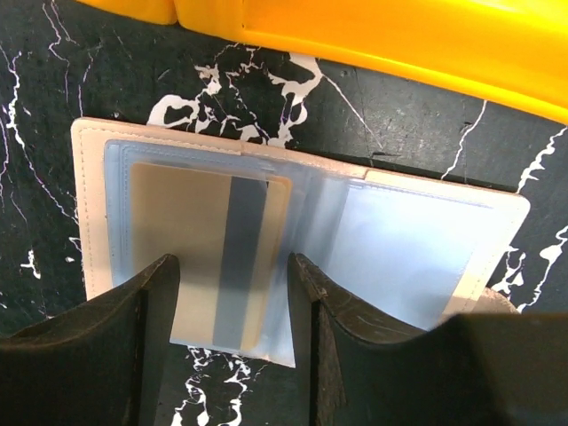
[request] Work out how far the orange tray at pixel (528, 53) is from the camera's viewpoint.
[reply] about 0.075 m
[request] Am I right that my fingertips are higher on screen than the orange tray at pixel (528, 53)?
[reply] no
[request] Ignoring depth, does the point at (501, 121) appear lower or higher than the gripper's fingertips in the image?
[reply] higher
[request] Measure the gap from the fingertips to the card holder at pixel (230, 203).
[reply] about 0.023 m
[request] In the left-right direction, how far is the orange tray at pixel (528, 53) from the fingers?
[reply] right by 0.063 m
